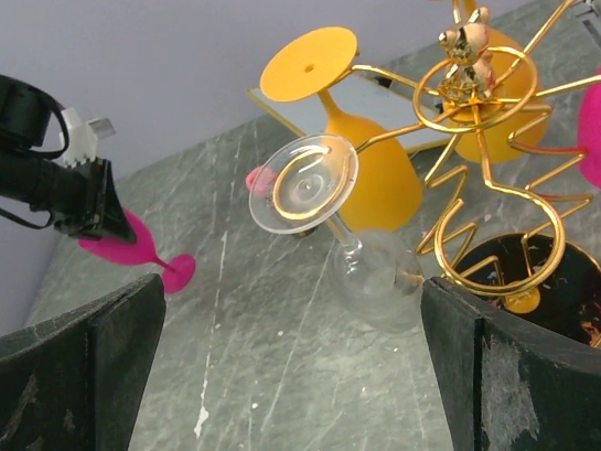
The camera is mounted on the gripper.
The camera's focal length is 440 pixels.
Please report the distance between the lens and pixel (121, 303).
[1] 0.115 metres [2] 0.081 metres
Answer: 1
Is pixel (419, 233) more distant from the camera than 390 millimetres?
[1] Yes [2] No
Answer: 1
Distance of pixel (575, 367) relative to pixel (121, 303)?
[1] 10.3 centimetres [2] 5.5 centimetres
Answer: 1
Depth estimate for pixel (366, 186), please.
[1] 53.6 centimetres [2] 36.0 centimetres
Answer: 2
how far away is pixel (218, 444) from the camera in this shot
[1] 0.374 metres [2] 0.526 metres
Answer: 2
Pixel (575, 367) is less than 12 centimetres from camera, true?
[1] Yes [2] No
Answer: 1
